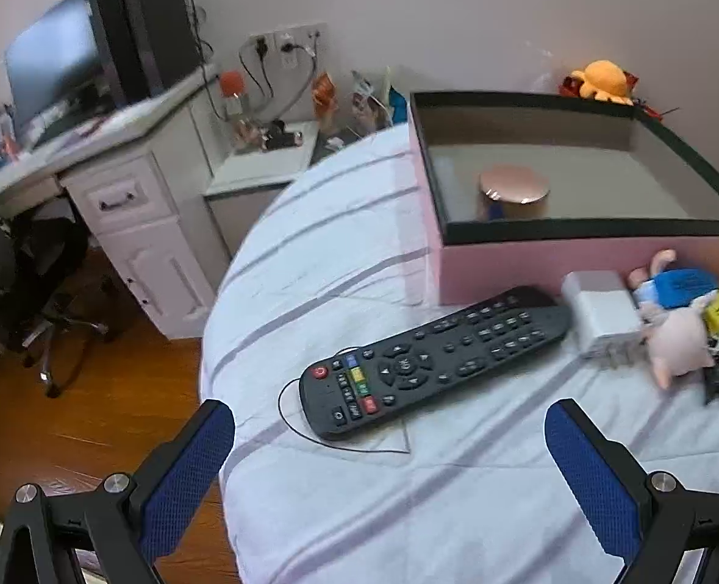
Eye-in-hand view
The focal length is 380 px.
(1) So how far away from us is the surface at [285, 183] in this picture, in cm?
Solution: Roughly 93.1 cm.
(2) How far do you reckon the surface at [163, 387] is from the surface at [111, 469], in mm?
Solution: Roughly 327 mm.
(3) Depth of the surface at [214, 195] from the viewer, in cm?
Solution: Roughly 95.4 cm.
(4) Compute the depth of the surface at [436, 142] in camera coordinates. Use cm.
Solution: Roughly 36.5 cm.
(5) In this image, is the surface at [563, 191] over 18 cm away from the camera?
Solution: Yes.
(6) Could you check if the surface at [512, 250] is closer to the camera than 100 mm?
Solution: No.
